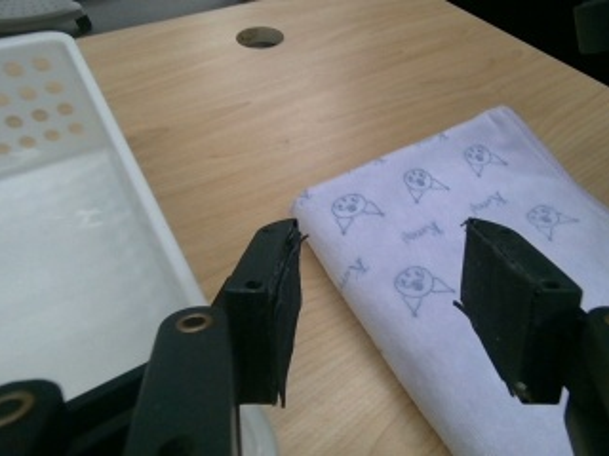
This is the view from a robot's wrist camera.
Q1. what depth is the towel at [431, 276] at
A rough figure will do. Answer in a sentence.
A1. Looking through the camera, the towel at [431, 276] is about 21 centimetres away.

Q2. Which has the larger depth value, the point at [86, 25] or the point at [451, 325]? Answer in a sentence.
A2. Between the point at [86, 25] and the point at [451, 325], the one lying at greater depth is the point at [86, 25].

